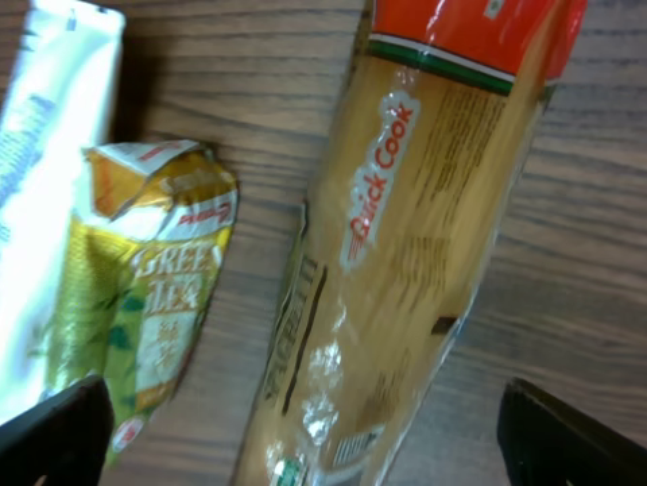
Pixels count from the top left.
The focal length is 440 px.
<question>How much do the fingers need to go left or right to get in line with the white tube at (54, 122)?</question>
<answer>9.2 centimetres to the left</answer>
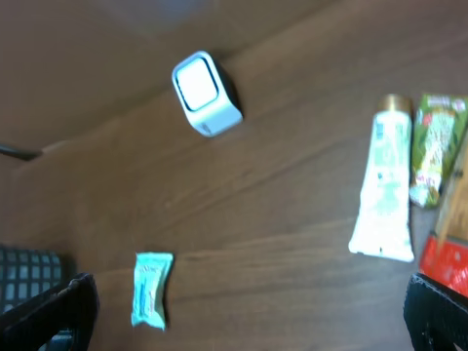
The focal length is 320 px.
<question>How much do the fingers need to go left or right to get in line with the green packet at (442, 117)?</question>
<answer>22.9 centimetres to the right</answer>
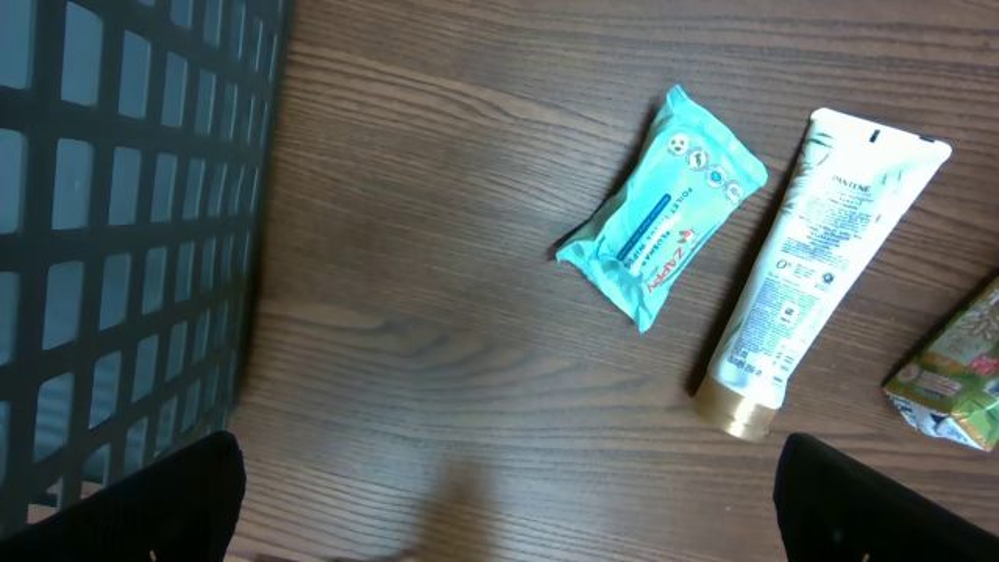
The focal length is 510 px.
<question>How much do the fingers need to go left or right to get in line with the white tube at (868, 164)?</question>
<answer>22.5 centimetres to the right</answer>
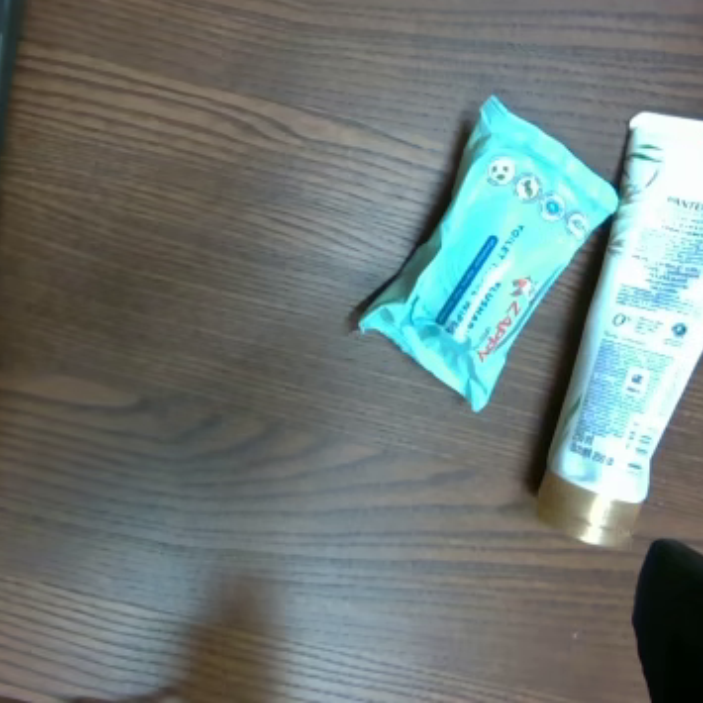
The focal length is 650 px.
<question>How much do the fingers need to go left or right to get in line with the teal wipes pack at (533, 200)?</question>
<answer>11.6 centimetres to the right</answer>
